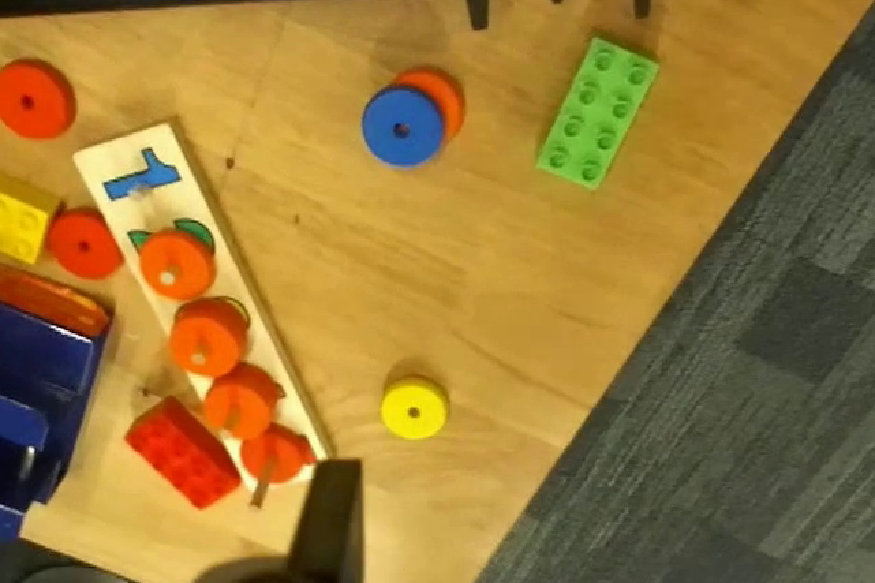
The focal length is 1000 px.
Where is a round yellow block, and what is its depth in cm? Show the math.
Pixel: (415, 402)
Edge pixels: (381, 408), (448, 408)
Apparent size = 448 - 381 = 67 px
True size ≈ 3.7 cm
Depth = focal length · true size / apparent size = 1000 · 3.7 / 67 = 55.2 cm
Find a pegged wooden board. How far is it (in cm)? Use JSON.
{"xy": [148, 193], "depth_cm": 49.2}
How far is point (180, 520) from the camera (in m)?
0.62
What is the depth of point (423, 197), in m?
0.50
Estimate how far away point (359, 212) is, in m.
0.51
